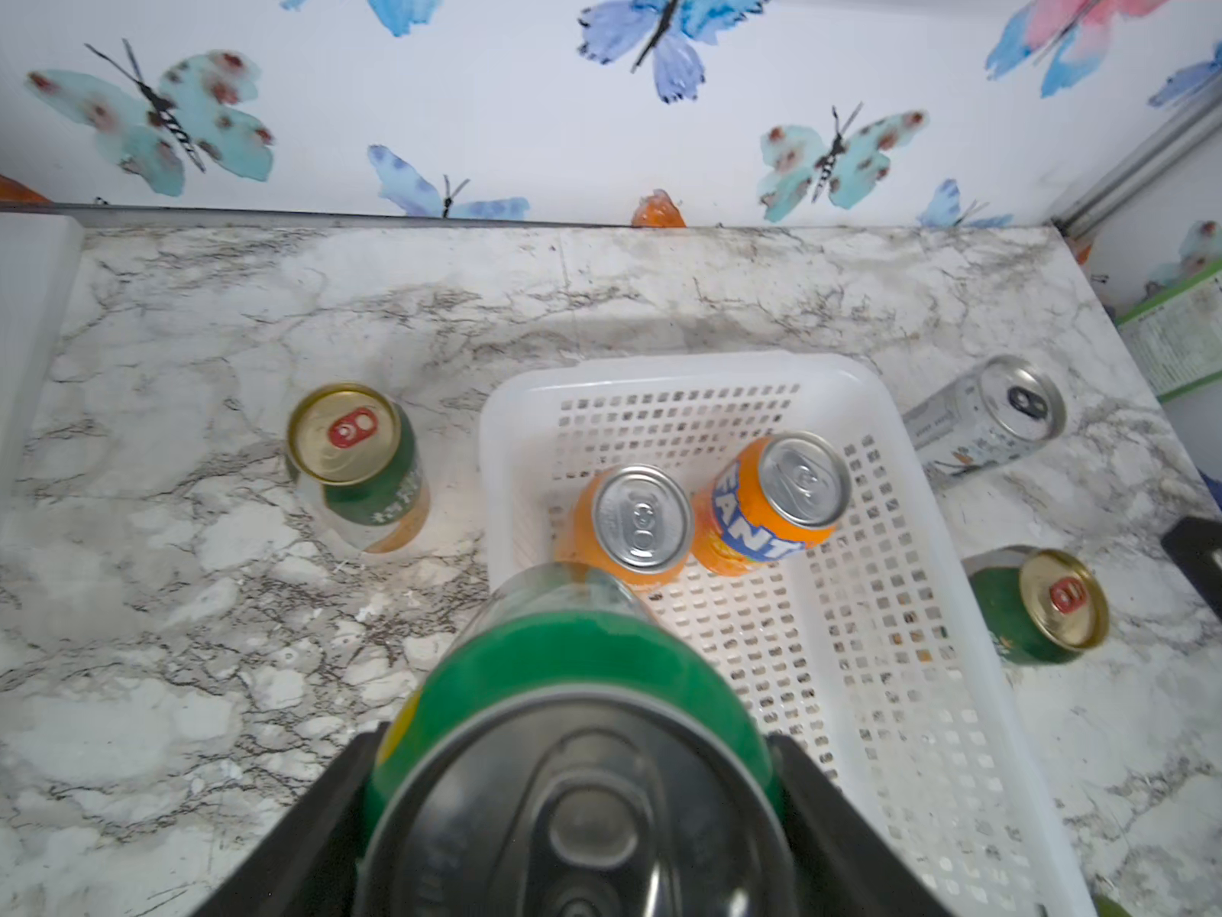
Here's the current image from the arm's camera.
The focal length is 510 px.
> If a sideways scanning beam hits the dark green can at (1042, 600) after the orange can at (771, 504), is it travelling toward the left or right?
right
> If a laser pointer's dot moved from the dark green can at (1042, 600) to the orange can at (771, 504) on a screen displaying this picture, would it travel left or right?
left
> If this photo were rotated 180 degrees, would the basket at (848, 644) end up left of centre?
yes
